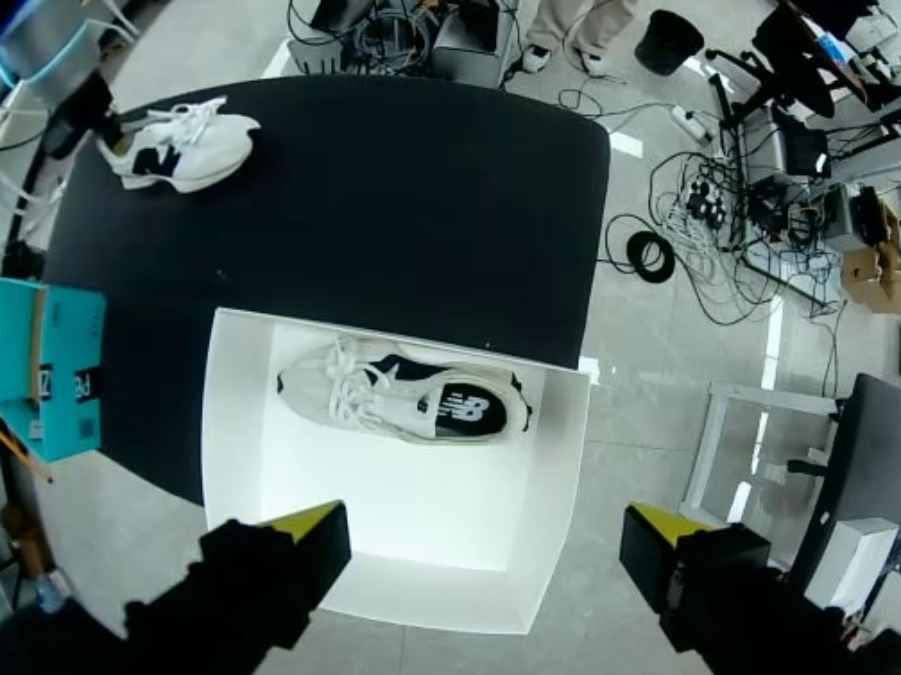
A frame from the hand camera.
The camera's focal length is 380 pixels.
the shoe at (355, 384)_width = 8.4cm
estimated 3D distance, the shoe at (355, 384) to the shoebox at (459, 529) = 24.4cm
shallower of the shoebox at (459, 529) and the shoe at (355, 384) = The shoe
